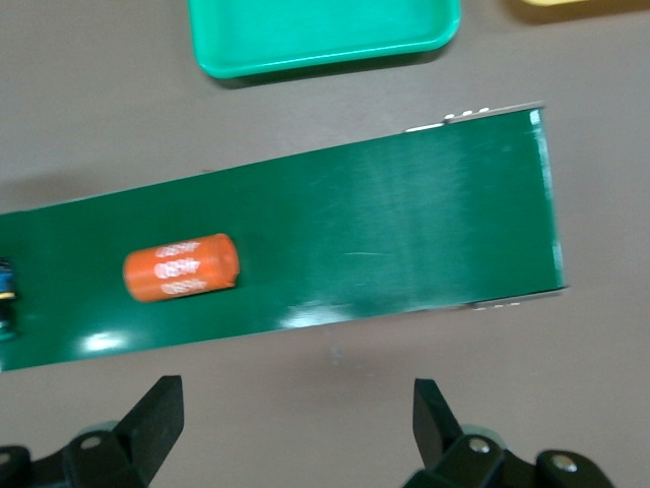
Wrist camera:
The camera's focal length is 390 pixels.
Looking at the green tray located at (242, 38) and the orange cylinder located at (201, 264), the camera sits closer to the orange cylinder.
